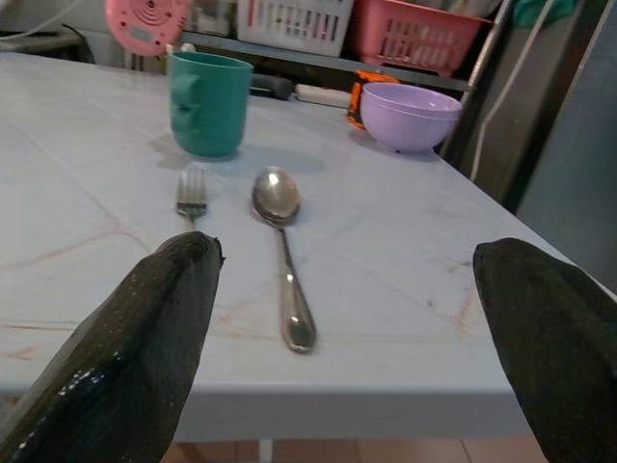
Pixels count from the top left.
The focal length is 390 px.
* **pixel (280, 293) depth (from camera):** 23.0 centimetres
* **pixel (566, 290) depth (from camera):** 7.0 centimetres
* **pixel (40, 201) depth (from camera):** 27.3 centimetres
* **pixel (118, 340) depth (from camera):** 5.7 centimetres
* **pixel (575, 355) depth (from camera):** 6.4 centimetres
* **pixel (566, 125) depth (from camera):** 70.8 centimetres
